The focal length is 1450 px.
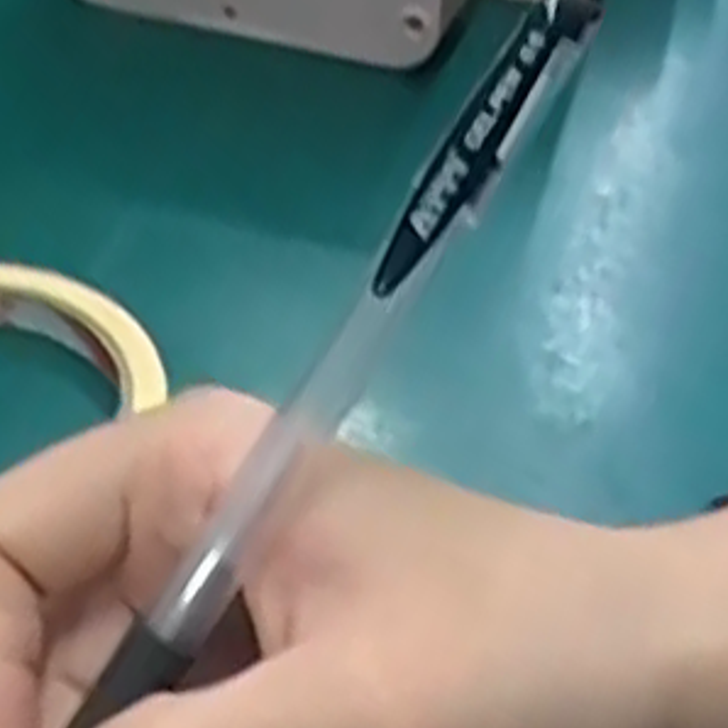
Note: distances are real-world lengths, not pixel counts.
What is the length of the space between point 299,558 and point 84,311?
5.57 inches

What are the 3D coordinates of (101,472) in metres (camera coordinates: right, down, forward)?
(-0.036, 0.015, 0.198)

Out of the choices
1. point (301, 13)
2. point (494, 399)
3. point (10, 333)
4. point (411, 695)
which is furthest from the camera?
point (494, 399)

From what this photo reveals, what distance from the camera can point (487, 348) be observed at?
0.87 metres

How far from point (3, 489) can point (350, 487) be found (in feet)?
0.16

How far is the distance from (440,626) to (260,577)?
0.03 metres

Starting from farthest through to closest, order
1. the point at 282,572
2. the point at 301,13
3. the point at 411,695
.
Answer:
1. the point at 301,13
2. the point at 282,572
3. the point at 411,695

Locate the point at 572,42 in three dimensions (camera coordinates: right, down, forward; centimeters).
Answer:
(2.8, -4.3, 19.3)

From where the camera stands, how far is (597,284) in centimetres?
82.3

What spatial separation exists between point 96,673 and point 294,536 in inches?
1.44

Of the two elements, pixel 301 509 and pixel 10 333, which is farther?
pixel 10 333

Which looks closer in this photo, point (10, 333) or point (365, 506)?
point (365, 506)

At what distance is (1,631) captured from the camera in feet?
0.64

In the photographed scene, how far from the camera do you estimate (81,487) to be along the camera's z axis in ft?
0.65

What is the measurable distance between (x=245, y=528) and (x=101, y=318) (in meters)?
0.13

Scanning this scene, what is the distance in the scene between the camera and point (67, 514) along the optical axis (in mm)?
197

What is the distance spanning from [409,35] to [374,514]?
0.25 metres

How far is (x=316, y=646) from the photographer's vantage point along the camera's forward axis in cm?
18.2

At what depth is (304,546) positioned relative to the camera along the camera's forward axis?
196 mm

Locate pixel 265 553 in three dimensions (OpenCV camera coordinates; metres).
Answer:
(-0.013, 0.025, 0.197)

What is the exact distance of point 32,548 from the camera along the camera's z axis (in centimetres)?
19.7

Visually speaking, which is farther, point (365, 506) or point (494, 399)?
point (494, 399)

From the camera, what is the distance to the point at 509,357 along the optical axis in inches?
34.38
